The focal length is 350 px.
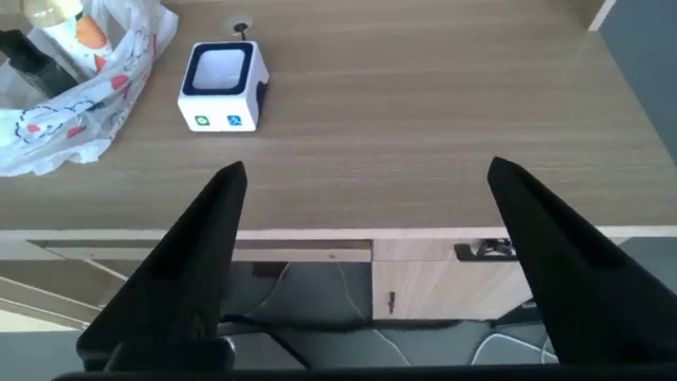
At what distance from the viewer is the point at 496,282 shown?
2.123ft

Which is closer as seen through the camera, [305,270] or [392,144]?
[392,144]

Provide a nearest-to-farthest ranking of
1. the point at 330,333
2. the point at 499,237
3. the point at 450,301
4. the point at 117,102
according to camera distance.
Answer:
the point at 499,237
the point at 117,102
the point at 450,301
the point at 330,333

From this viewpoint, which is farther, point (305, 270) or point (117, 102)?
point (305, 270)

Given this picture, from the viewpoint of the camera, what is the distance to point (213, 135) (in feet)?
1.602

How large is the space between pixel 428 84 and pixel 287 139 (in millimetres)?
227

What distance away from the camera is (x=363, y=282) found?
1.095 meters

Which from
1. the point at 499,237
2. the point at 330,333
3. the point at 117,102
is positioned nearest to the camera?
the point at 499,237

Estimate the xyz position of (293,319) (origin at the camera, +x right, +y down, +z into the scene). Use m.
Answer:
(-0.137, 0.397, 1.038)

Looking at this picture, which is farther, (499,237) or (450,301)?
(450,301)

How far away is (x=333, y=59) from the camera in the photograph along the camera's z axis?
0.559 m

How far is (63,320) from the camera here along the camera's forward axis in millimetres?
953

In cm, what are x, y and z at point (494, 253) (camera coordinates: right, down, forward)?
(21.3, 9.1, 47.2)

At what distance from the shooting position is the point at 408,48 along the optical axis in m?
0.564

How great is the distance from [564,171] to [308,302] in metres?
0.826

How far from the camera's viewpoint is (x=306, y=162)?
45.3 centimetres

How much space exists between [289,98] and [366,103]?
0.116 m

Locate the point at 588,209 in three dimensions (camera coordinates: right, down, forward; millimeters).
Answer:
(291, 25, 400)

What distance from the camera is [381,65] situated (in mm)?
545

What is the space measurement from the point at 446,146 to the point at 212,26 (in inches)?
18.95

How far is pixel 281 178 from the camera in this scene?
17.42 inches

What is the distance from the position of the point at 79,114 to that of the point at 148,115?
85 millimetres

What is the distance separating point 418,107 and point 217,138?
11.32 inches
